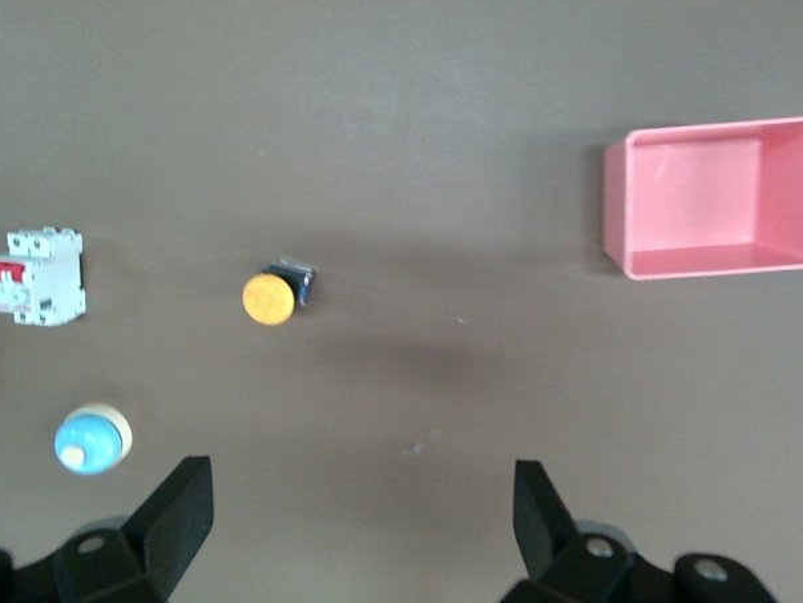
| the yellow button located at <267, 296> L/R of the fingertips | left |
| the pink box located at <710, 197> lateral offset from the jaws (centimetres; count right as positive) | +27.6 |
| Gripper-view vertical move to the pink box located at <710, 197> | up |
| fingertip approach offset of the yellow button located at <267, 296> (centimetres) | 23.6 |
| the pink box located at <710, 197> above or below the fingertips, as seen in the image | above |
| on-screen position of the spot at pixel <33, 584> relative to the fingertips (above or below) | below |
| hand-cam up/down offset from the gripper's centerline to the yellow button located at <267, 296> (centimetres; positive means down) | -2.5 |
